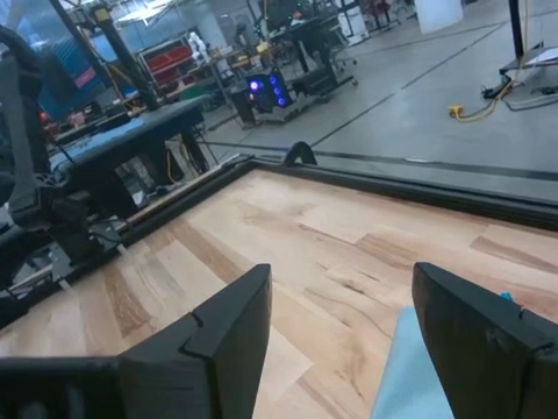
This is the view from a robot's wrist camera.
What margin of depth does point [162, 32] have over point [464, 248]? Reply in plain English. The distance from the camera to point [162, 32] exceeds that to point [464, 248] by 458.8 centimeters.
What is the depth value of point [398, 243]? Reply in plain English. Point [398, 243] appears at a camera distance of 39.8 centimeters.
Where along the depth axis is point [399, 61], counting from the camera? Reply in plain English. The camera is separated from point [399, 61] by 508.5 centimeters.
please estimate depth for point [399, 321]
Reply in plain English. The photo places point [399, 321] at a depth of 28.5 centimeters.
